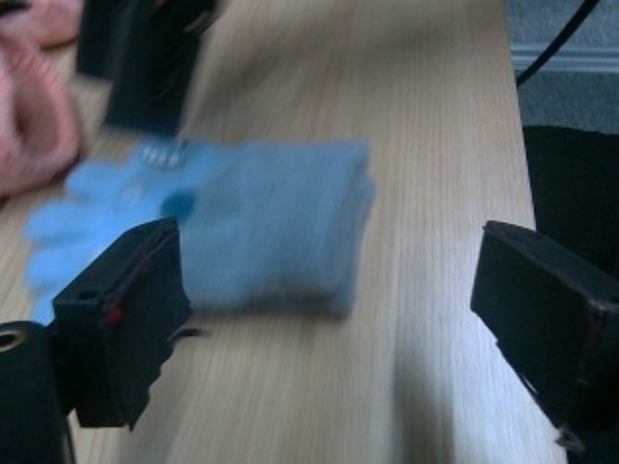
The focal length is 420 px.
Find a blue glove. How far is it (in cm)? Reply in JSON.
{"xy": [267, 227], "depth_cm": 14.8}
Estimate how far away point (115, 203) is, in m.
0.162
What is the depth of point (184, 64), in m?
0.159
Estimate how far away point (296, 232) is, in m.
0.146
